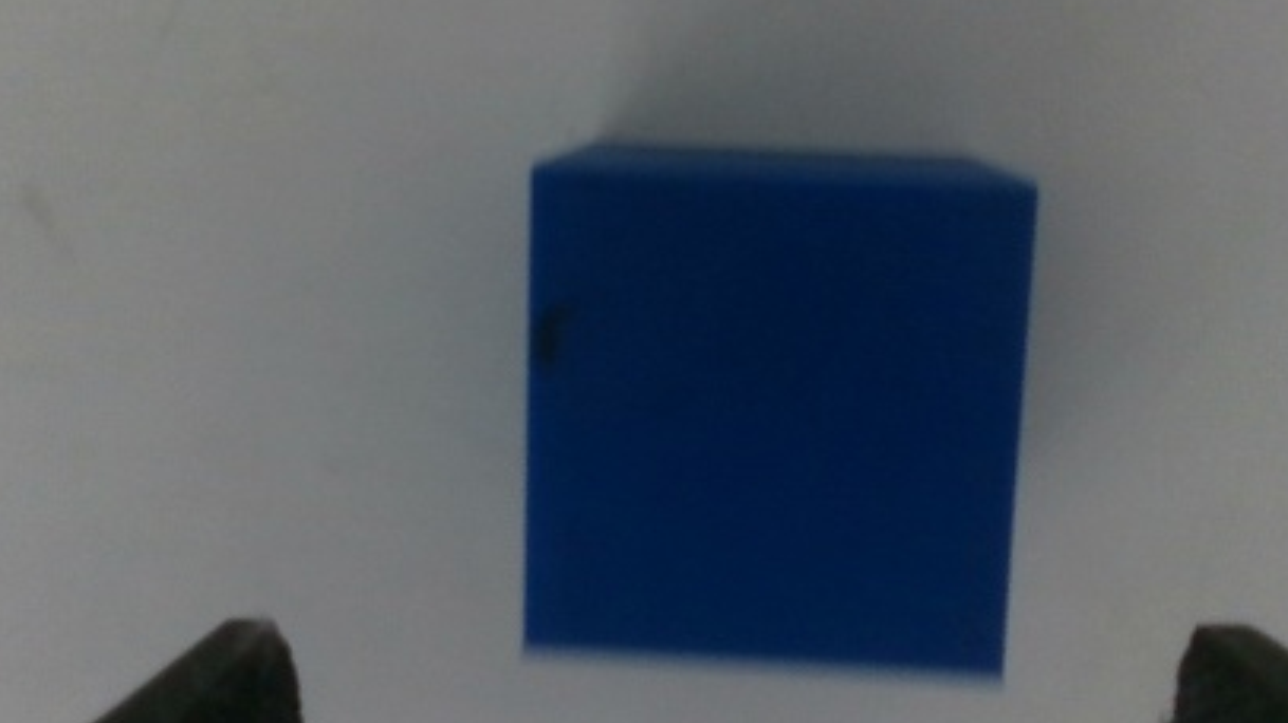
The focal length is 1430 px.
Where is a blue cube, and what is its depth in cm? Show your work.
Position in the image: (778, 293)
Opposite edges: (530, 390), (1018, 419)
Size in pixels = √((1018 - 530)² + (419 - 390)²) = 489 px
True size ≈ 4.9 cm
Distance from the camera = focal length × true size / size in pixels = 1430 × 4.9 / 489 = 14.3 cm
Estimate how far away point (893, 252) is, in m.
0.14
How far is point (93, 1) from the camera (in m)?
0.19
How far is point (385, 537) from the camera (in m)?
0.20
